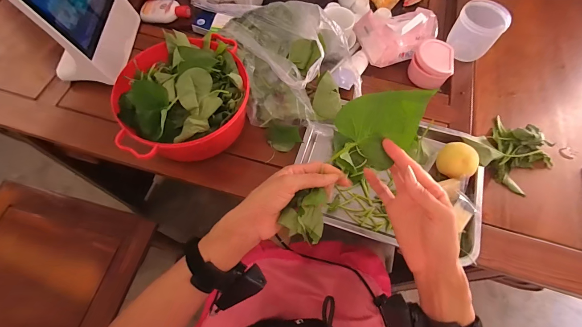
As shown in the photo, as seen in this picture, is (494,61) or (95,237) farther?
(95,237)

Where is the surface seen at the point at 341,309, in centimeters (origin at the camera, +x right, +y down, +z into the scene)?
(11.0, 31.7, 64.4)

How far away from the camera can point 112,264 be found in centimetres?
69.5

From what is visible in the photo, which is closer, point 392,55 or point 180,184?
point 392,55

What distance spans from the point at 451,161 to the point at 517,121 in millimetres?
211

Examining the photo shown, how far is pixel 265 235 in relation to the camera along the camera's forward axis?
14.33 inches

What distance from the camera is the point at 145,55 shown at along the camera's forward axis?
0.510m

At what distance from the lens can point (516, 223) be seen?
1.599 feet

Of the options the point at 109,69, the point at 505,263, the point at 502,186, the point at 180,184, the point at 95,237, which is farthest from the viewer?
the point at 180,184

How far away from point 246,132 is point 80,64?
33.5 centimetres

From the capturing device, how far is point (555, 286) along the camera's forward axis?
472 millimetres

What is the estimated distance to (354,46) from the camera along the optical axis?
25.97 inches

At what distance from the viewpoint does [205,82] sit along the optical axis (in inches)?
18.64

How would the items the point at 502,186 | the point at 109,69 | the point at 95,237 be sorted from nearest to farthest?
the point at 502,186 → the point at 109,69 → the point at 95,237

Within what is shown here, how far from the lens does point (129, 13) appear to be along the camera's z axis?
0.641m

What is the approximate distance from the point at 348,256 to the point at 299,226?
38.6 centimetres

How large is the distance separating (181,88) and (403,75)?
47.8 centimetres

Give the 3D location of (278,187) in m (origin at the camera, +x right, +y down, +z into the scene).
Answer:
(-0.014, 0.028, 0.346)

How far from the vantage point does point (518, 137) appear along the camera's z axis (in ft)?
1.729

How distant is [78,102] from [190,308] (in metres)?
0.519

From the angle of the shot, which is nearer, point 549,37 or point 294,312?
point 294,312

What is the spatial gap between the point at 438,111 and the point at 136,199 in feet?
3.295

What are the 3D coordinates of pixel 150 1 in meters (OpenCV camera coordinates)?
(-0.340, -0.394, 0.720)
